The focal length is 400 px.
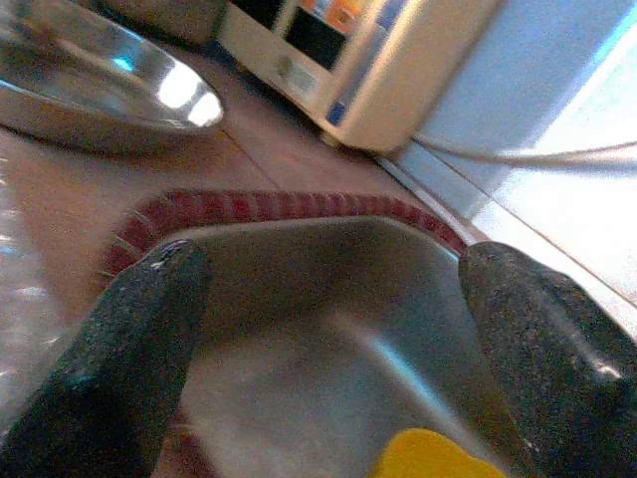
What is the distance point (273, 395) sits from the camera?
12.47 inches

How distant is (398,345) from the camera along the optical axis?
0.397 m

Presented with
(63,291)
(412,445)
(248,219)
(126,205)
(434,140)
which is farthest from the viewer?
(434,140)

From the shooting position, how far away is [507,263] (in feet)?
0.273

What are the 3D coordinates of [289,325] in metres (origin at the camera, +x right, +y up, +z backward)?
(-0.025, -0.083, -0.357)

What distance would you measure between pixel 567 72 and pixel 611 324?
0.418m

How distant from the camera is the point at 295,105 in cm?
40.6

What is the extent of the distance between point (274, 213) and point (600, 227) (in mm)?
317

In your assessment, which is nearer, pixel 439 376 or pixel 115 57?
pixel 115 57

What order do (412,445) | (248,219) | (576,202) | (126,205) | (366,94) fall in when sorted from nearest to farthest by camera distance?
(126,205) → (248,219) → (412,445) → (366,94) → (576,202)

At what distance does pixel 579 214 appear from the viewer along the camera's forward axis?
1.256 feet

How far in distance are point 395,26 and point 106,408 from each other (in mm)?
337

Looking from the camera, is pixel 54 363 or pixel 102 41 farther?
pixel 102 41

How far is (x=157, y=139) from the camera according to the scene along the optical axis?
0.724ft

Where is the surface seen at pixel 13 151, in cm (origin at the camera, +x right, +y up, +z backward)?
(-13.3, 3.5, -17.4)

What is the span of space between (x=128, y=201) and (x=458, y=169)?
368 mm

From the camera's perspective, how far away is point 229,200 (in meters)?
0.236

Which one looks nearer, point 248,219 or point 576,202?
point 248,219

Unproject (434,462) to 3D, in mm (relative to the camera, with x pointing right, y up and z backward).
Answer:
(82, -161, -275)

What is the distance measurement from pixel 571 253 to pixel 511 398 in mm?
376

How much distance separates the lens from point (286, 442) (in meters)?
0.294

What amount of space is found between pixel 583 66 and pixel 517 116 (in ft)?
0.229

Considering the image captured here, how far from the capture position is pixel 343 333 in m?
0.395
